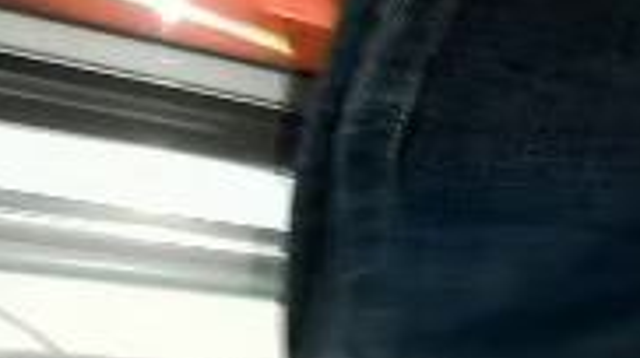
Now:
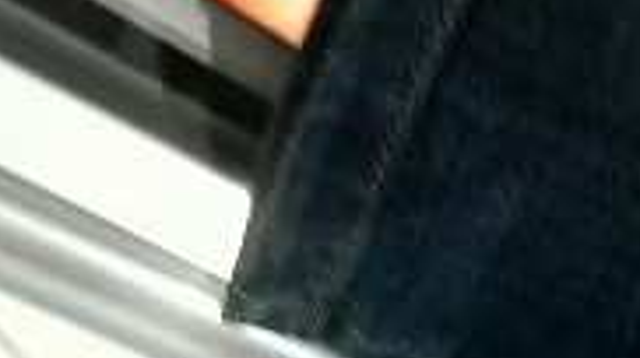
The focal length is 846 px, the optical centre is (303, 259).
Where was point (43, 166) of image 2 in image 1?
out of view
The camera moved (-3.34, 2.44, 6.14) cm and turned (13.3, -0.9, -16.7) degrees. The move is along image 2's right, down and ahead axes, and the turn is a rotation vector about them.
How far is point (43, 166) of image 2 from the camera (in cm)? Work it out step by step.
Match in image 1: out of view, so can't triangulate
Depth ≈ 19.4 cm
